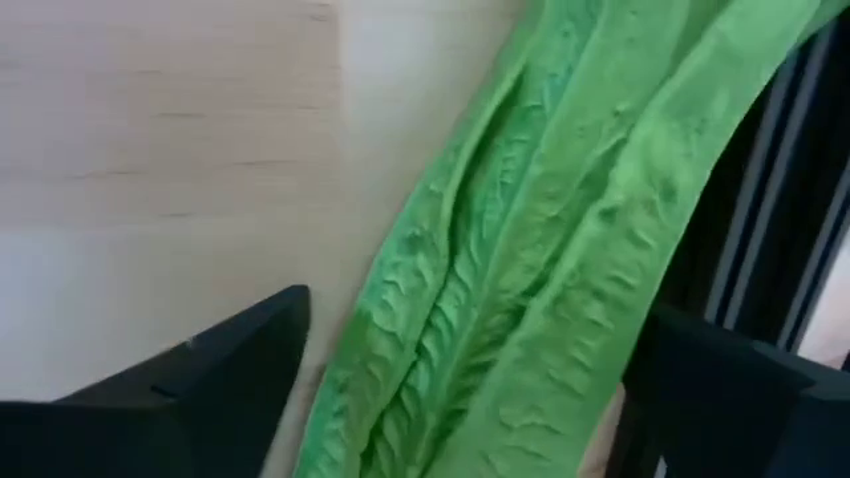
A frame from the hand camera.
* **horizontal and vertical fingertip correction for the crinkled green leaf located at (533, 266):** right 14 mm, then up 16 mm
